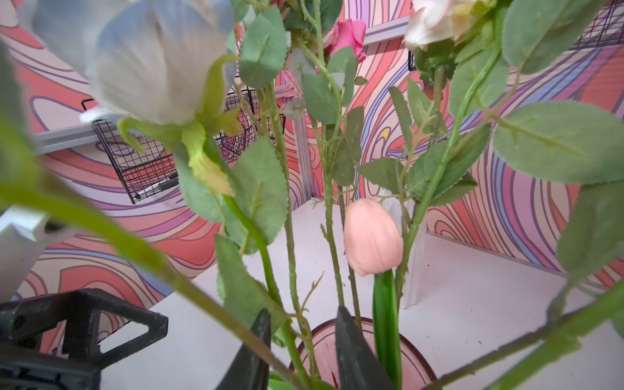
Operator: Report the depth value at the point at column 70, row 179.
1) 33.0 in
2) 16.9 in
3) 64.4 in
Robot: 2) 16.9 in
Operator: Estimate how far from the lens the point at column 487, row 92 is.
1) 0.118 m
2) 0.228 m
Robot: 1) 0.118 m
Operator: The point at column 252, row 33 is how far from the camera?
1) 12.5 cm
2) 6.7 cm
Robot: 1) 12.5 cm
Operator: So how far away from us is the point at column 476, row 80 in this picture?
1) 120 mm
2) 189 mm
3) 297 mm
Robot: 1) 120 mm
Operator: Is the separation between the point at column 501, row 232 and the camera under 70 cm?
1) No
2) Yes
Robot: 2) Yes
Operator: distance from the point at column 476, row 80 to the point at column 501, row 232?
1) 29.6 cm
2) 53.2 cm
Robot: 2) 53.2 cm
